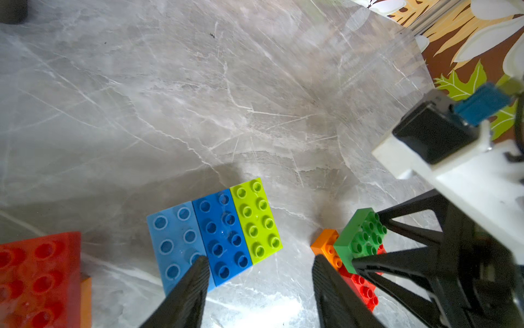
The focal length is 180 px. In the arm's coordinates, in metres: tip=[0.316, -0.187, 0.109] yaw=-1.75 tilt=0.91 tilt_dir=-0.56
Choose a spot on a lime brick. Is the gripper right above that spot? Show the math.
Lime brick: pixel (250, 198)
Where the gripper would land: (229, 255)
Error right in the picture ≈ 0.017 m
Error up in the picture ≈ 0.043 m
Picture right, in the arm's axes = (cos(yaw), sin(yaw)) = (cos(-1.75), sin(-1.75)) = (-0.178, -0.984)
Picture up, in the arm's axes = (-sin(yaw), cos(yaw)) = (0.984, -0.178)
Move = error right × picture right + error up × picture up = 0.017 × (-0.178, -0.984) + 0.043 × (0.984, -0.178) = (0.039, -0.024) m
Target = tip + move = (0.316, -0.187) + (0.039, -0.024) = (0.355, -0.211) m
Distance to move = √(0.039² + (-0.024)²) = 0.046 m
Lined up (within 0.02 m)? 0.046 ≥ 0.02, so no
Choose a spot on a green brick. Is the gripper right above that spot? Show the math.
Green brick: pixel (359, 240)
Where the gripper would land: (229, 255)
Error right in the picture ≈ 0.135 m
Error up in the picture ≈ 0.008 m
Picture right, in the arm's axes = (cos(yaw), sin(yaw)) = (cos(-1.75), sin(-1.75)) = (-0.178, -0.984)
Picture up, in the arm's axes = (-sin(yaw), cos(yaw)) = (0.984, -0.178)
Move = error right × picture right + error up × picture up = 0.135 × (-0.178, -0.984) + 0.008 × (0.984, -0.178) = (-0.016, -0.134) m
Target = tip + move = (0.316, -0.187) + (-0.016, -0.134) = (0.300, -0.321) m
Distance to move = √((-0.016)² + (-0.134)²) = 0.135 m
Lined up (within 0.02 m)? 0.135 ≥ 0.02, so no
